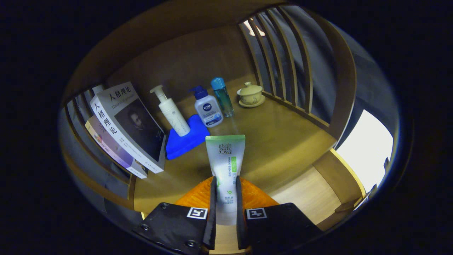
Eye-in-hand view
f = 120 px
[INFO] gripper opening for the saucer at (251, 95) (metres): 0.075
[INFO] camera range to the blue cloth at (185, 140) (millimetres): 288
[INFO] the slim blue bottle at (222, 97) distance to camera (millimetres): 316
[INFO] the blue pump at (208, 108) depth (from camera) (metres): 0.300
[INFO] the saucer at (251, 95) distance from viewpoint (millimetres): 325
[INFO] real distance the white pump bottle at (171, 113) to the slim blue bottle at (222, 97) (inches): 5.9
